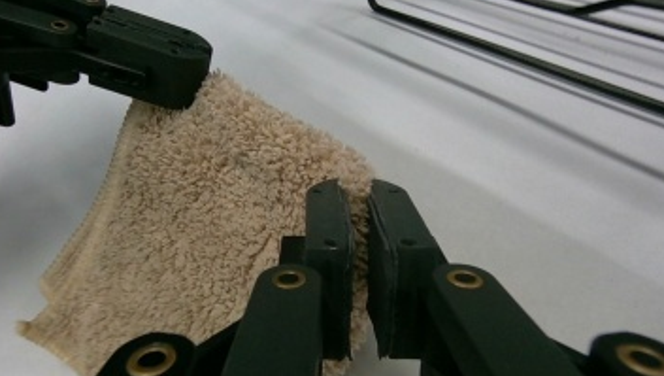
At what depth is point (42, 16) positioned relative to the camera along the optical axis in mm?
130

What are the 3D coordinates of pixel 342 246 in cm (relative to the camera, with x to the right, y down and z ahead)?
(0.2, 1.1, 7.7)

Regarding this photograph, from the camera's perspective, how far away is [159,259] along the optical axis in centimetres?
15.3

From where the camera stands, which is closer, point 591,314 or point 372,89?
point 591,314

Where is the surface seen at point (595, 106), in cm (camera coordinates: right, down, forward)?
(10.8, -3.3, 17.2)

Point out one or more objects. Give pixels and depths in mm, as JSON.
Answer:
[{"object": "towel", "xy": [204, 216], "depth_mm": 144}]

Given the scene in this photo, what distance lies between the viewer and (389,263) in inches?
3.03

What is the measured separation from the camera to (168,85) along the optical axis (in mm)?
147

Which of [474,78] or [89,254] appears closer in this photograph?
[89,254]

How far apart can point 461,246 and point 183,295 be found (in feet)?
0.336

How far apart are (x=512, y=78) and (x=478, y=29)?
0.040 meters

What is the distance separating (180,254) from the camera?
0.486 ft

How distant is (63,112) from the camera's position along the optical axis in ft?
0.916

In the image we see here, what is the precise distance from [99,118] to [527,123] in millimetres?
253

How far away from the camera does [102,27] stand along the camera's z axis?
5.35 inches

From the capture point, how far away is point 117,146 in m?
0.165

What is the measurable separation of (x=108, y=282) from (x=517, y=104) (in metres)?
0.188
